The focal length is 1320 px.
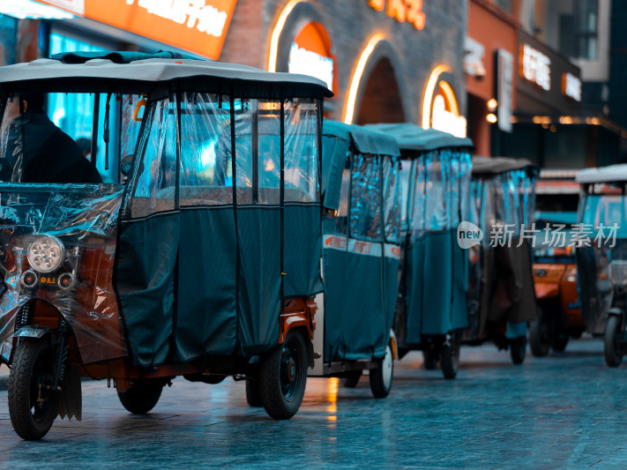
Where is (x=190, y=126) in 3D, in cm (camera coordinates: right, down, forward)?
(-82, -72, 881)

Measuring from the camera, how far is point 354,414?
1042 centimetres

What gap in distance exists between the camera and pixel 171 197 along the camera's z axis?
8.59 m

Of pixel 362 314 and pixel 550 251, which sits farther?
pixel 550 251

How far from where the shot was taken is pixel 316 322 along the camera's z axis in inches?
412

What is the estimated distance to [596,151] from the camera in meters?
37.2

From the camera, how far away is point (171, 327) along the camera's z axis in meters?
8.62

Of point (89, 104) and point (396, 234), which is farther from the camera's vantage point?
point (396, 234)

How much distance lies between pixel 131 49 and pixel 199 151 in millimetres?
8183

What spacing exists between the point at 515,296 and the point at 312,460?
850 cm

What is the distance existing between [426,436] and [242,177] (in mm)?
2193

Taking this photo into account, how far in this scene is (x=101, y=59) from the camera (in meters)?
8.88

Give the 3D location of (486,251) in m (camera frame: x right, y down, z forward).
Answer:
(2.03, 0.20, 15.51)

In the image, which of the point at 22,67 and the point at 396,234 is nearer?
the point at 22,67

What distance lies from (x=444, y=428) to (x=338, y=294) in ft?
5.99

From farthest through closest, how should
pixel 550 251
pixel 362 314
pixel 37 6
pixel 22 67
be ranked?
1. pixel 550 251
2. pixel 37 6
3. pixel 362 314
4. pixel 22 67

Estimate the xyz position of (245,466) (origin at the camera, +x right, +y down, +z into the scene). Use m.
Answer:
(-0.38, 1.29, 7.40)

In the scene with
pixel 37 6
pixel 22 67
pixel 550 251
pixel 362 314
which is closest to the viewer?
pixel 22 67

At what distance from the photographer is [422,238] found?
13536 mm

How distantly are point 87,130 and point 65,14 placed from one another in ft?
18.0

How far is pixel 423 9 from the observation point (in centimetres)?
2516

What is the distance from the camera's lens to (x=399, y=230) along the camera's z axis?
12.9 metres

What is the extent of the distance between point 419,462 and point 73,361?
91.2 inches
